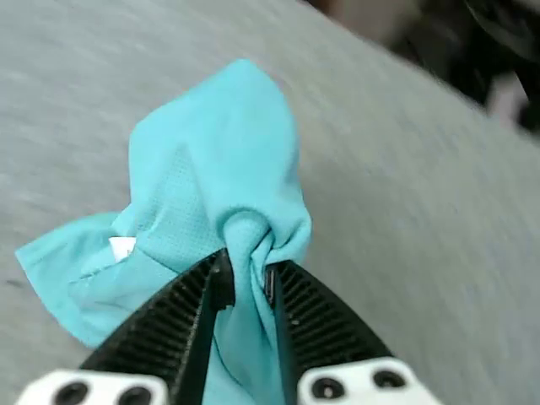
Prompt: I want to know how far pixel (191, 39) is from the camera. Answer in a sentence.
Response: The distance between the lens and pixel (191, 39) is 16.0 in.

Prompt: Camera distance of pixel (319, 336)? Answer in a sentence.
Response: Pixel (319, 336) appears at a camera distance of 3.5 in.

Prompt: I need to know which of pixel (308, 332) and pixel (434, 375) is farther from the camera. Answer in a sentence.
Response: Seen from the camera, of pixel (308, 332) and pixel (434, 375) the further one is pixel (434, 375).

